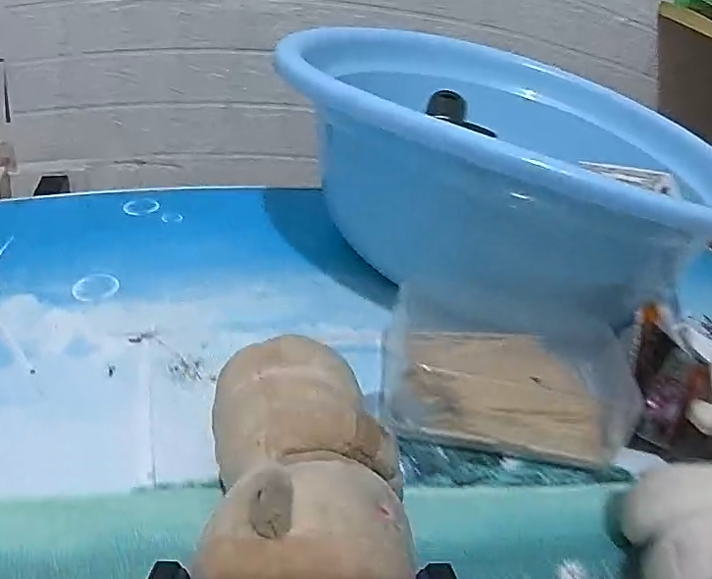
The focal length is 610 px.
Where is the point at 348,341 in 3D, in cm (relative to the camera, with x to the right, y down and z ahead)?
(-0.3, 2.1, 24.4)

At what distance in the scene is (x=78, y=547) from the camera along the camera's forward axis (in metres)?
0.145

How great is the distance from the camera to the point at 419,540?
169 millimetres

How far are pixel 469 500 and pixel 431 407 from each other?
0.121ft

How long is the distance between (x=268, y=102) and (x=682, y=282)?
1.899ft

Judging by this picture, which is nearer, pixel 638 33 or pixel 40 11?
pixel 40 11

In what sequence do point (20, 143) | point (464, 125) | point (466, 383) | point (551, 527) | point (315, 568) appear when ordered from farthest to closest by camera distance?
1. point (20, 143)
2. point (464, 125)
3. point (466, 383)
4. point (551, 527)
5. point (315, 568)

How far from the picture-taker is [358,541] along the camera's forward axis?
10.6cm

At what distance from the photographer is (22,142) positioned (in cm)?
73.0

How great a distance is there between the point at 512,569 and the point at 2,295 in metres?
0.234

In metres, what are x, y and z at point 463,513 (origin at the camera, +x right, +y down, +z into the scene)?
(0.035, 0.070, 0.180)

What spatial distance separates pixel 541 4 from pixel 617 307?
674mm

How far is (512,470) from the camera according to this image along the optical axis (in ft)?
0.657

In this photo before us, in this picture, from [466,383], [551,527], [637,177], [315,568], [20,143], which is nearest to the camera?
[315,568]

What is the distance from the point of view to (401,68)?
36.8cm

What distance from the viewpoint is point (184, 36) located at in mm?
706

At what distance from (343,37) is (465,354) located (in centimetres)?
20.7

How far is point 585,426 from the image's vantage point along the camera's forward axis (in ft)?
0.702

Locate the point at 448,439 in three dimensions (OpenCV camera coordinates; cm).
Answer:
(3.2, 5.1, 20.1)

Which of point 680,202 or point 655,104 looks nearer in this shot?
point 680,202

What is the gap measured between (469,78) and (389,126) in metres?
0.221

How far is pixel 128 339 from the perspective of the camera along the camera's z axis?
224 mm

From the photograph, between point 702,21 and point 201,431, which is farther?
point 702,21
